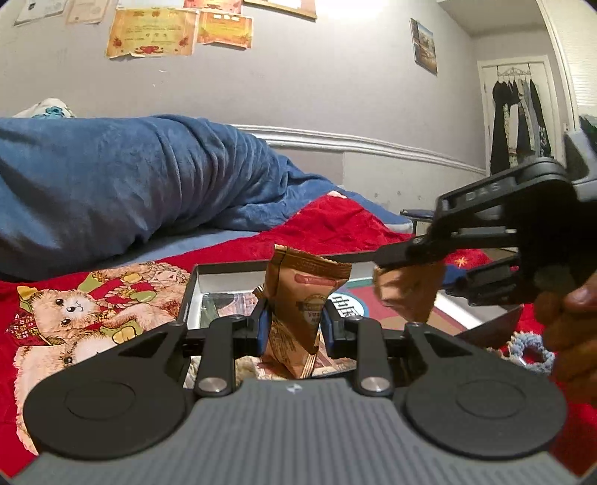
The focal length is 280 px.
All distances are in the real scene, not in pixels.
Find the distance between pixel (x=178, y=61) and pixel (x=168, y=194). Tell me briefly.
Estimated: 30.8in.
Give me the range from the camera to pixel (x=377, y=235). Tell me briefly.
Around 23.8in.
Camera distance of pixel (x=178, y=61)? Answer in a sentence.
It's about 35.9in away.
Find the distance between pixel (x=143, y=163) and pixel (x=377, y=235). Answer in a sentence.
My estimate is 20.0in.
